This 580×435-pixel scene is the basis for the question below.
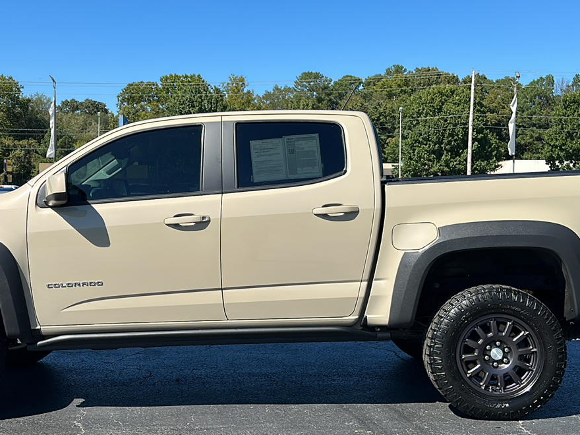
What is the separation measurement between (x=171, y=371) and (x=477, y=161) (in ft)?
207

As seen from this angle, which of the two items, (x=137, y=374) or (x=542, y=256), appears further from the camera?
(x=137, y=374)

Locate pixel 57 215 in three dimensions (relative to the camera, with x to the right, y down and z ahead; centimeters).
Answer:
(-147, -1, 421)

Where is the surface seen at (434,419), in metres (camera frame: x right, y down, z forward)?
(0.92, 1.30, 4.47)

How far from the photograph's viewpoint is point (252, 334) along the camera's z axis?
435cm

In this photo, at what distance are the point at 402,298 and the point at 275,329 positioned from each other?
2.70ft

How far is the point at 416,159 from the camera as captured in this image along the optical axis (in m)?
70.2

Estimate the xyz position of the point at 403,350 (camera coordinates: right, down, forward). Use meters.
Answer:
(1.00, 1.19, 6.19)

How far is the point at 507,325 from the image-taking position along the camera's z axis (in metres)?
4.43

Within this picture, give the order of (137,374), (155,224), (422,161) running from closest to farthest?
(155,224)
(137,374)
(422,161)

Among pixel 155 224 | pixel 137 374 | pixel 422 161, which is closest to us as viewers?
pixel 155 224

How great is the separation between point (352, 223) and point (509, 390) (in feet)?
4.77

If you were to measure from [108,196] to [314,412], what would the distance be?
1956mm

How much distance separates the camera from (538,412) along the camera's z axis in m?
4.63

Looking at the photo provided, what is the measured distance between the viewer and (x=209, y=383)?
206 inches

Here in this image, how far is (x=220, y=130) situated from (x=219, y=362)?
232cm

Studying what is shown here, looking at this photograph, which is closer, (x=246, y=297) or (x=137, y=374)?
(x=246, y=297)

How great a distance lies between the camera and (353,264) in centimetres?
434

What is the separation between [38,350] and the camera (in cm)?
431

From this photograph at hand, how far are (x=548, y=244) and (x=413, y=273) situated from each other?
850 millimetres

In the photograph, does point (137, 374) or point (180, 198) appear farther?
point (137, 374)

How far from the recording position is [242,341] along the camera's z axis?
4.39m

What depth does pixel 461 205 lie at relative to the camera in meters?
4.36
